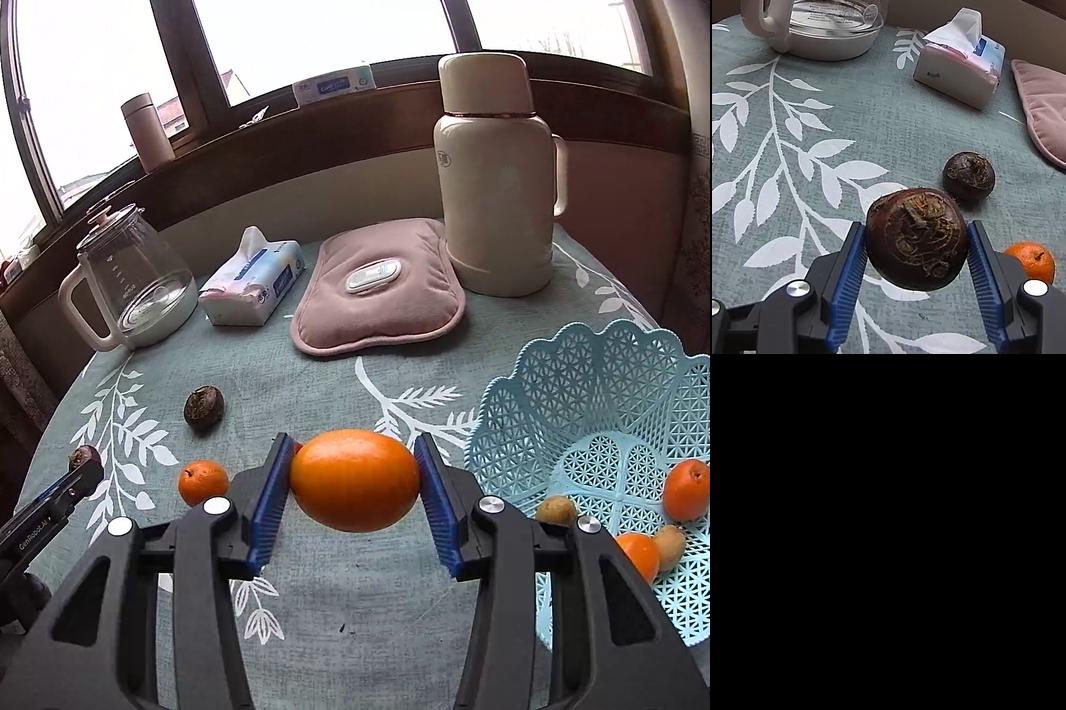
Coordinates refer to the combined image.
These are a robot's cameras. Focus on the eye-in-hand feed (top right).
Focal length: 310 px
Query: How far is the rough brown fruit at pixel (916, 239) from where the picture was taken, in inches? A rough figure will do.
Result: Estimated at 4 inches.
